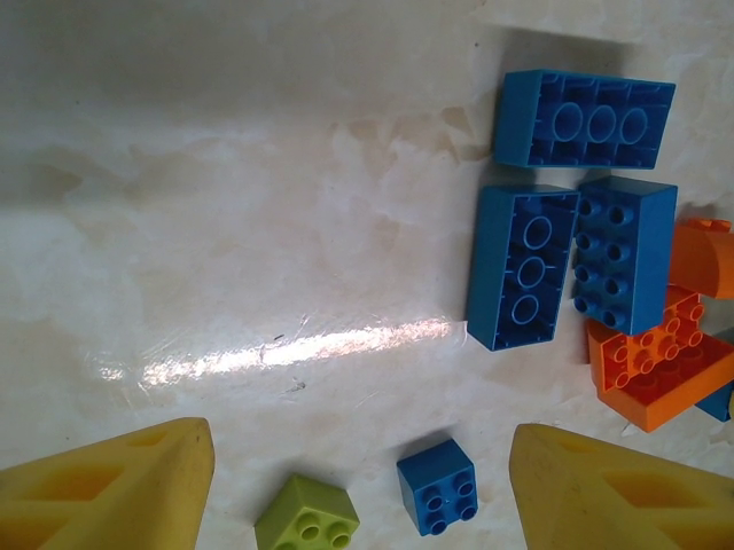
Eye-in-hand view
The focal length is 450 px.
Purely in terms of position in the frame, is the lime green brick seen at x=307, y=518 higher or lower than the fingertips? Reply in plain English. In the frame, the lime green brick seen at x=307, y=518 appears lower than the fingertips.
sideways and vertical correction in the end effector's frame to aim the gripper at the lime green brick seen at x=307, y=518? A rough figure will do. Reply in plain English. Shift 2 cm left and 10 cm down.
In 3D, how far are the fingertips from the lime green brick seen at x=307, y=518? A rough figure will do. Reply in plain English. I'd put it at 11 cm.
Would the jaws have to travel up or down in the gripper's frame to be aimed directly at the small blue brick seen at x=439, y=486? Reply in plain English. The gripper should go down.
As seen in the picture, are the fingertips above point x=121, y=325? No.
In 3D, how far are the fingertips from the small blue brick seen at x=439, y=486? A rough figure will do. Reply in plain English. I'd put it at 13 cm.
